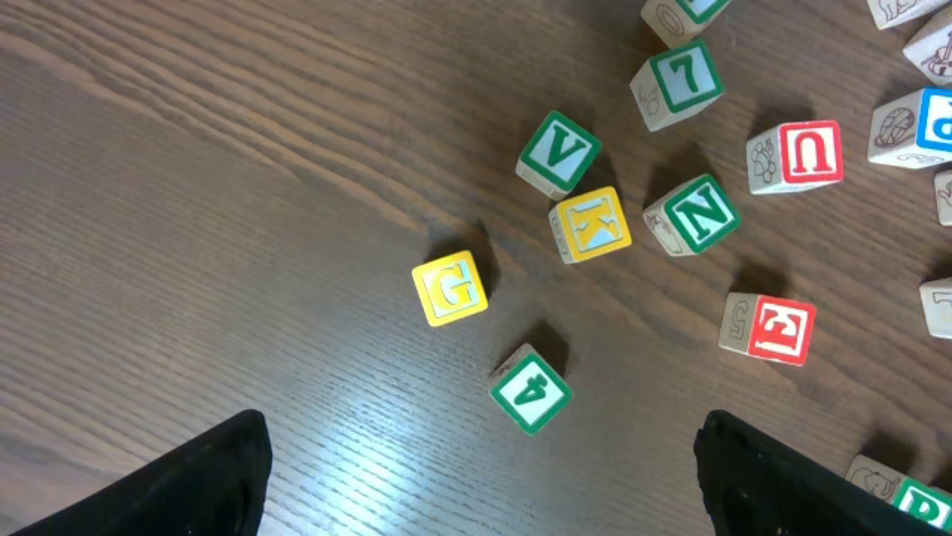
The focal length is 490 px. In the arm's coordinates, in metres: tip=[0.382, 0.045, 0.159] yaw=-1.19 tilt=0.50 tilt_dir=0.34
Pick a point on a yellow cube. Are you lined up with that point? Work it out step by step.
Yellow cube: pixel (448, 282)
Where the gripper would land: (471, 344)
Gap right in the picture ≈ -0.010 m
Gap up in the picture ≈ 0.033 m
Picture right, in the arm's axes = (cos(yaw), sin(yaw)) = (cos(-1.19), sin(-1.19)) = (0.372, -0.928)
Picture up, in the arm's axes = (-sin(yaw), cos(yaw)) = (0.928, 0.372)
Move = gap right × picture right + gap up × picture up = -0.010 × (0.372, -0.928) + 0.033 × (0.928, 0.372) = (0.027, 0.022) m
Target = tip + move = (0.382, 0.045) + (0.027, 0.022) = (0.409, 0.067) m
Distance to move = √(0.027² + 0.022²) = 0.035 m
Lined up (within 0.02 m)? 0.035 ≥ 0.02, so no
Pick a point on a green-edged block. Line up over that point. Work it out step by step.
Green-edged block: pixel (530, 393)
Where the gripper would land: (471, 344)
Gap right in the picture ≈ 0.029 m
Gap up in the picture ≈ -0.020 m
Picture right, in the arm's axes = (cos(yaw), sin(yaw)) = (cos(-1.19), sin(-1.19)) = (0.372, -0.928)
Picture up, in the arm's axes = (-sin(yaw), cos(yaw)) = (0.928, 0.372)
Move = gap right × picture right + gap up × picture up = 0.029 × (0.372, -0.928) + (-0.020) × (0.928, 0.372) = (-0.008, -0.034) m
Target = tip + move = (0.382, 0.045) + (-0.008, -0.034) = (0.374, 0.011) m
Distance to move = √((-0.008)² + (-0.034)²) = 0.035 m
Lined up already (within 0.02 m)? 0.035 ≥ 0.02, so no
